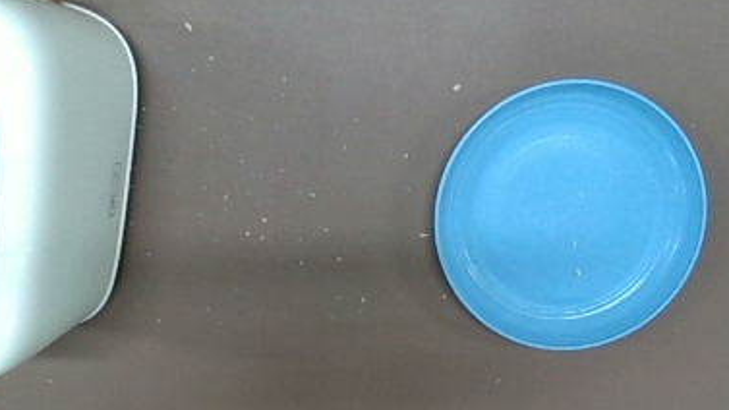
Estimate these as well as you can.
Splitting the image down the middle, would the left piece hold less or more of the white toaster than the right piece?
=> more
After spinning the image a half circle, would the white toaster lie right or left of centre?
=> right
